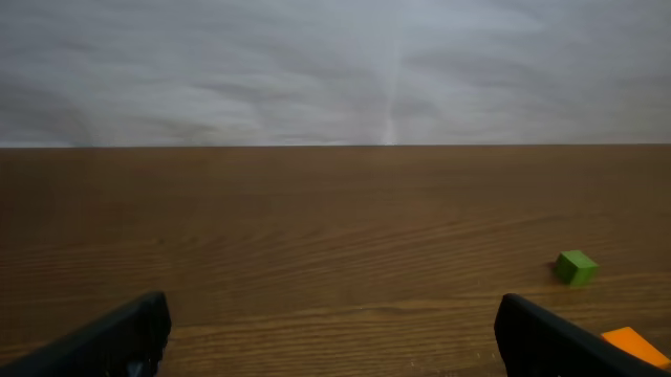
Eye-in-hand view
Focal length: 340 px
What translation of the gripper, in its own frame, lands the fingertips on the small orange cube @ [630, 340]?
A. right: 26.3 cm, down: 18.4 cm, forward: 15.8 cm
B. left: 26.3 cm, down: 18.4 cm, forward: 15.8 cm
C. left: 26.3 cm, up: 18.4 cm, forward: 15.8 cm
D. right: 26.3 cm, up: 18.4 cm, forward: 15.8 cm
A.
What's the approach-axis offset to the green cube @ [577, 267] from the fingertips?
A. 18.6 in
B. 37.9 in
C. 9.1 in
C.
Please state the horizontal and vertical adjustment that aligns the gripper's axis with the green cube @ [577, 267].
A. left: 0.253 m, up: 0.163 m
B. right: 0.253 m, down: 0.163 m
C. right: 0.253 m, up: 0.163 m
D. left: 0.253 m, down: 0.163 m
B.
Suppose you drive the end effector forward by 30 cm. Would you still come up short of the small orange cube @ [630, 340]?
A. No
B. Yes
A.
